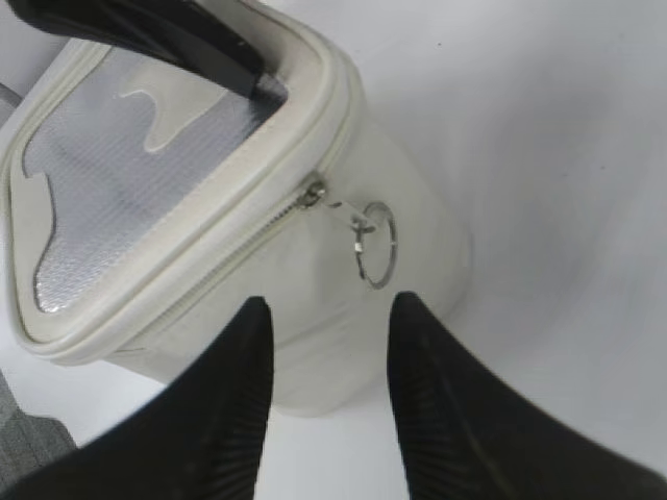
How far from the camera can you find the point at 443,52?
0.836ft

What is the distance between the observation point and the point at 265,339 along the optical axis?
10.8 centimetres

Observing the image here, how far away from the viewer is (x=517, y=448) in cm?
6.4

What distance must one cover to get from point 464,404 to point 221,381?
0.038 m

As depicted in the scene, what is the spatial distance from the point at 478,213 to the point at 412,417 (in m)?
0.129

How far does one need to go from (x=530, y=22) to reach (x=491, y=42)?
0.018m

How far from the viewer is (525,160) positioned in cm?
20.9

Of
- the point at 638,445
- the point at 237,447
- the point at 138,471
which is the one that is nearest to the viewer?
the point at 138,471

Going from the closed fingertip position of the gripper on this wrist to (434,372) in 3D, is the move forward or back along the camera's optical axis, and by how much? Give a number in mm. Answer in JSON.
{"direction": "back", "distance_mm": 36}

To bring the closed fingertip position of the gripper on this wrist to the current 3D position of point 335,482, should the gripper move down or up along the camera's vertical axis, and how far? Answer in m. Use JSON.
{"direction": "down", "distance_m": 0.067}

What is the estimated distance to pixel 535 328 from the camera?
18.2 cm

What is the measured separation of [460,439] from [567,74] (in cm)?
19.2

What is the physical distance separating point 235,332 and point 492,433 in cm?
5.1

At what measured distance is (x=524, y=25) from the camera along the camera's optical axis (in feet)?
0.771

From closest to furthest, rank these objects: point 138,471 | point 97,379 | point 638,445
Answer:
point 138,471 < point 638,445 < point 97,379

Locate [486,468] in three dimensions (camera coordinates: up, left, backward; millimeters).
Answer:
(-27, -17, -59)

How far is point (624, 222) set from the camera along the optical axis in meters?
0.181

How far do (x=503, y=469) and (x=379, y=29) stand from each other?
0.865ft

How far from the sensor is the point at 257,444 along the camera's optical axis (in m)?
0.103

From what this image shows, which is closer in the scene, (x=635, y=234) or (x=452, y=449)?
(x=452, y=449)

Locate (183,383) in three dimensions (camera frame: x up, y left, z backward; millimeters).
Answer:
(-24, 24, -82)

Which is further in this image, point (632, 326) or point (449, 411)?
point (632, 326)

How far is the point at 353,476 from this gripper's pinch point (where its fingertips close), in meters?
0.092

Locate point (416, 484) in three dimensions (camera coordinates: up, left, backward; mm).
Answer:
(-47, -15, -96)

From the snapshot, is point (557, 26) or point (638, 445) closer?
point (638, 445)

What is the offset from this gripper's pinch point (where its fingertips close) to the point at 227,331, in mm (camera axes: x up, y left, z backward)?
(6, 20, 22)

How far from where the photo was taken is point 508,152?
0.705 feet
